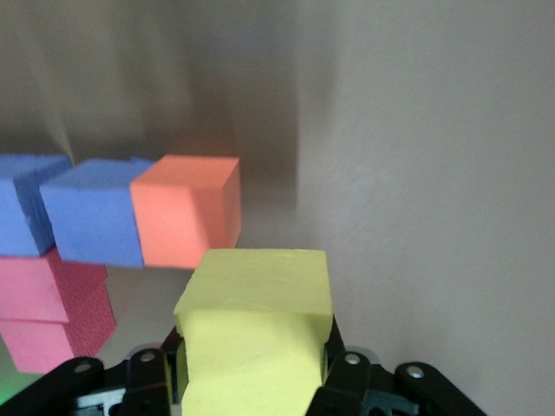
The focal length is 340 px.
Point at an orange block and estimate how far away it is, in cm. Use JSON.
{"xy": [186, 198], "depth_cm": 21.0}
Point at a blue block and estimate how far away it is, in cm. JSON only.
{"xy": [26, 229], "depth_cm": 23.0}
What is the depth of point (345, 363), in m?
0.112
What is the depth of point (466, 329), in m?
0.312
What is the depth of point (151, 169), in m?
0.235
